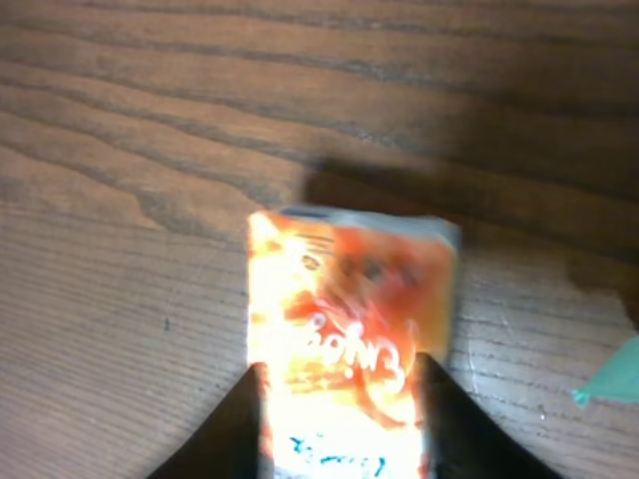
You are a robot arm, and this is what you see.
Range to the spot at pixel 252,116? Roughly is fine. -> 14 cm
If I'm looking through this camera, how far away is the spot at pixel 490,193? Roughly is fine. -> 12 cm
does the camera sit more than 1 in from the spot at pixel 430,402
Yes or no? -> yes
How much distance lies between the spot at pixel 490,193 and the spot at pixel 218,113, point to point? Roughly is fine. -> 9 cm
